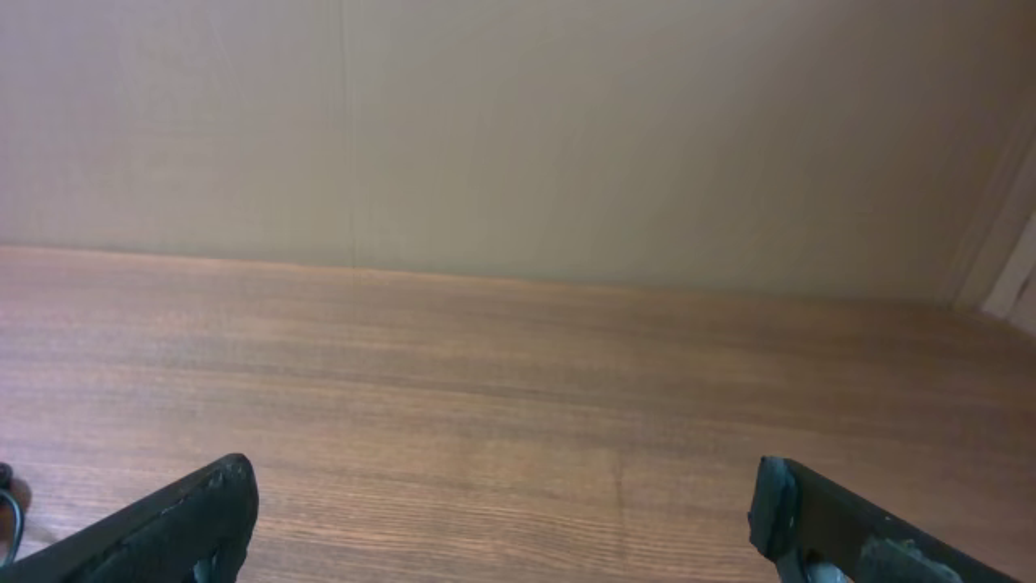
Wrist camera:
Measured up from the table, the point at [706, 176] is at 14 cm.
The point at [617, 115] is 19 cm above the table.
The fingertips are 19 cm off the table.
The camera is 26 cm above the table.
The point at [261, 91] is 20 cm above the table.
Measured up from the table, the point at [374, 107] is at 19 cm.
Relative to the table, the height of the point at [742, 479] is 0 cm.
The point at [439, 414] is 0 cm above the table.
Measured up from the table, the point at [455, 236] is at 4 cm.
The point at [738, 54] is 26 cm above the table.
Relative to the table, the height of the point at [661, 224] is 7 cm.
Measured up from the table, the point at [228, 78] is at 21 cm.
